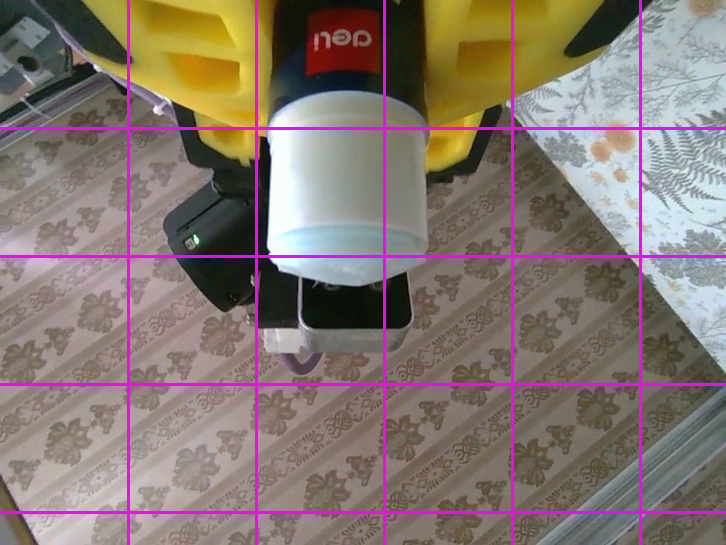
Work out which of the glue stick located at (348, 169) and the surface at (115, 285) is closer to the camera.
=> glue stick located at (348, 169)
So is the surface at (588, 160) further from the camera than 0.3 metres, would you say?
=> Yes.
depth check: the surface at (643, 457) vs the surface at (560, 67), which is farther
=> surface at (643, 457)
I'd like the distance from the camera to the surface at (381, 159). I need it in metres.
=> 0.061
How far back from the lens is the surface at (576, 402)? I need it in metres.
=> 0.672
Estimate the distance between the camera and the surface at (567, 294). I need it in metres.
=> 0.700
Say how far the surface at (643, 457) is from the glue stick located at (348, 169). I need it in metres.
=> 0.792
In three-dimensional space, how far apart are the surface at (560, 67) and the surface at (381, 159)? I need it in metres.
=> 0.033
